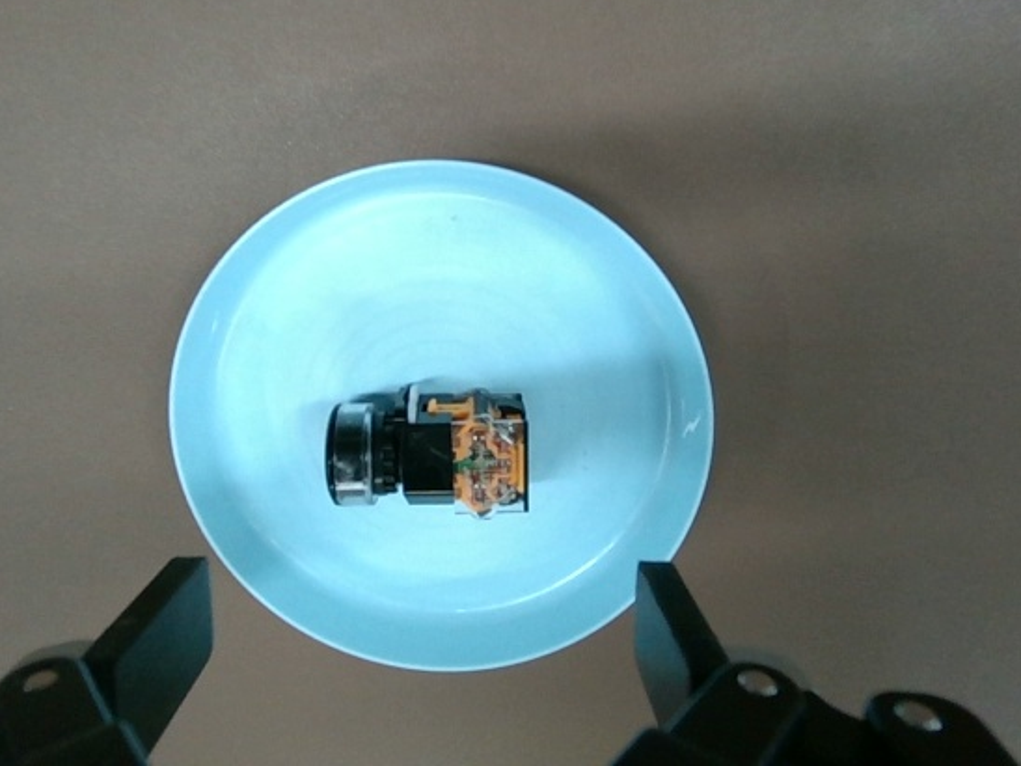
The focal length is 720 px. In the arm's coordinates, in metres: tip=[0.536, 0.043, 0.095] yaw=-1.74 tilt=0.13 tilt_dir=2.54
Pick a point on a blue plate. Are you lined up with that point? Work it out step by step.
Blue plate: at (258, 319)
Where the gripper would land: (448, 472)
Offset right in the picture ≈ -0.069 m
Offset up in the picture ≈ 0.046 m
Picture right, in the arm's axes = (cos(yaw), sin(yaw)) = (cos(-1.74), sin(-1.74)) = (-0.168, -0.986)
Picture up, in the arm's axes = (-sin(yaw), cos(yaw)) = (0.986, -0.168)
Move = offset right * picture right + offset up * picture up = -0.069 * (-0.168, -0.986) + 0.046 * (0.986, -0.168) = (0.057, 0.060) m
New position = tip + move = (0.536, 0.043) + (0.057, 0.060) = (0.593, 0.103) m
Distance to move = sqrt(0.057^2 + 0.060^2) = 0.083 m
Lined up (within 0.02 m)? 0.083 >= 0.02, so no
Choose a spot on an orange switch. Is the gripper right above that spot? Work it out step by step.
Orange switch: at (435, 453)
Where the gripper would land: (448, 472)
Offset right in the picture ≈ -0.004 m
Offset up in the picture ≈ 0.006 m
Picture right, in the arm's axes = (cos(yaw), sin(yaw)) = (cos(-1.74), sin(-1.74)) = (-0.168, -0.986)
Picture up, in the arm's axes = (-sin(yaw), cos(yaw)) = (0.986, -0.168)
Move = offset right * picture right + offset up * picture up = -0.004 * (-0.168, -0.986) + 0.006 * (0.986, -0.168) = (0.007, 0.003) m
New position = tip + move = (0.536, 0.043) + (0.007, 0.003) = (0.543, 0.046) m
Distance to move = sqrt(0.007^2 + 0.003^2) = 0.008 m
Lined up (within 0.02 m)? 0.008 < 0.02, so yes
